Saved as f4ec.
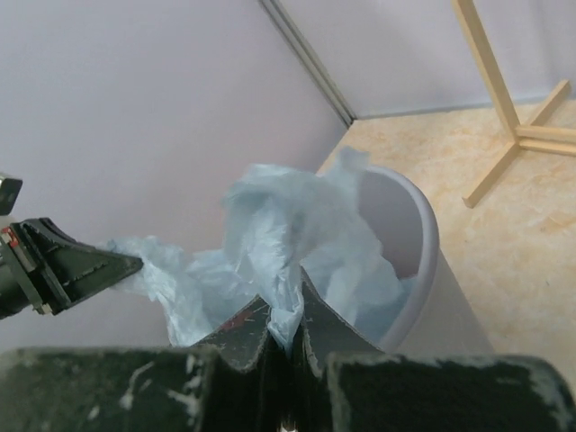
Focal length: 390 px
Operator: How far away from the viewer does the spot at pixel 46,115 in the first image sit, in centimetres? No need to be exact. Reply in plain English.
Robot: The camera depth at the spot at pixel 46,115 in the first image is 69 centimeters.
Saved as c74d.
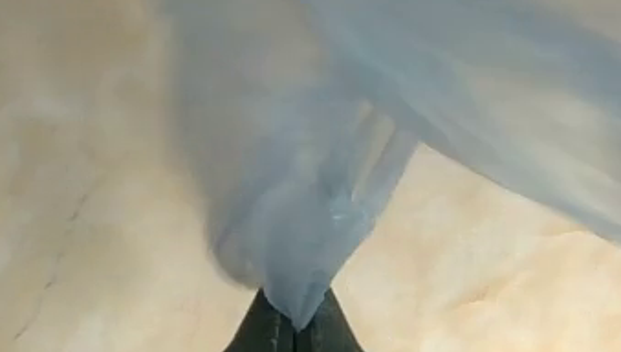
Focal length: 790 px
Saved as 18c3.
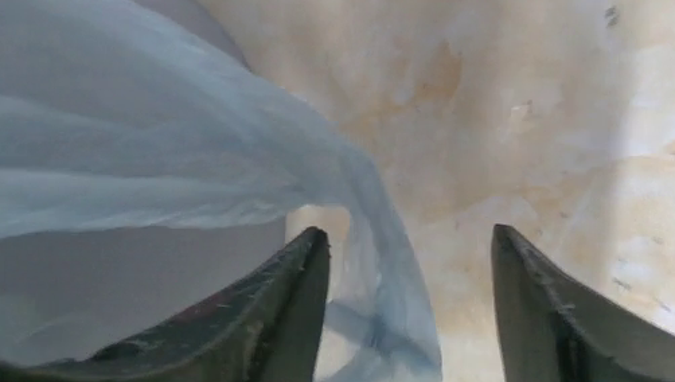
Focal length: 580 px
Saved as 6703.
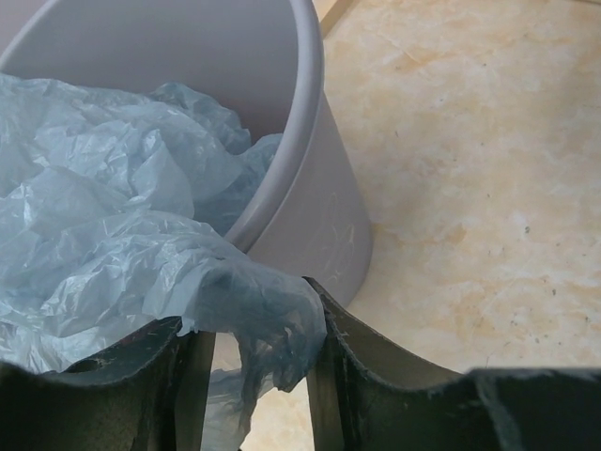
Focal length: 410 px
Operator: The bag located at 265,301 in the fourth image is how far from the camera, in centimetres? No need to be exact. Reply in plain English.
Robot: Looking through the camera, the bag located at 265,301 in the fourth image is about 11 centimeters away.
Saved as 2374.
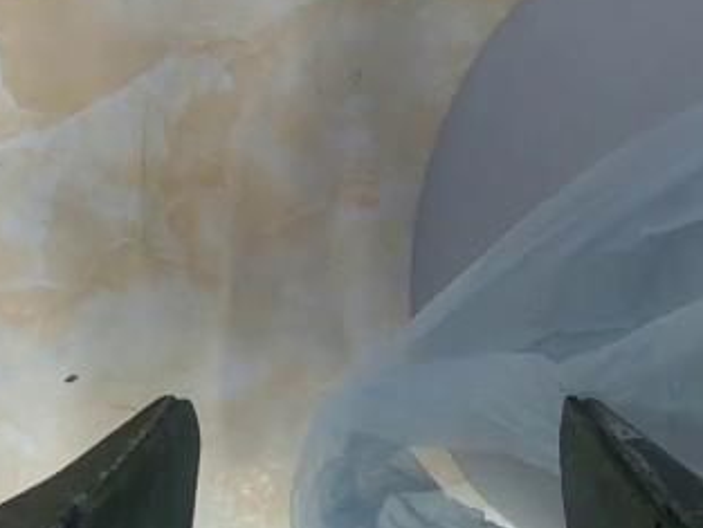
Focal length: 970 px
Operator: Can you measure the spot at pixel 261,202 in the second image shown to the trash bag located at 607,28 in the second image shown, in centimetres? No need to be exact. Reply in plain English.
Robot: A straight line from the spot at pixel 261,202 in the second image shown to the trash bag located at 607,28 in the second image shown would be 12 centimeters long.
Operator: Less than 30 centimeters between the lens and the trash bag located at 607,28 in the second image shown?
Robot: yes
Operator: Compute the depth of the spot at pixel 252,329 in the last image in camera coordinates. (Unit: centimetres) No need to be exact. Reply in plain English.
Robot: Along the camera's viewing axis, the spot at pixel 252,329 in the last image is 23 centimeters out.
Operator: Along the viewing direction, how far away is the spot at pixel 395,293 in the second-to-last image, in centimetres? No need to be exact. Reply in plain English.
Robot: Seen from the camera, the spot at pixel 395,293 in the second-to-last image lies at a depth of 39 centimeters.
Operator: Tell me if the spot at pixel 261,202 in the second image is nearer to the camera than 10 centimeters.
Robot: no
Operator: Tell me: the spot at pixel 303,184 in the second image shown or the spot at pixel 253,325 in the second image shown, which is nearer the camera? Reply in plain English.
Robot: Of the spot at pixel 303,184 in the second image shown and the spot at pixel 253,325 in the second image shown, the shallower in depth is the spot at pixel 253,325 in the second image shown.
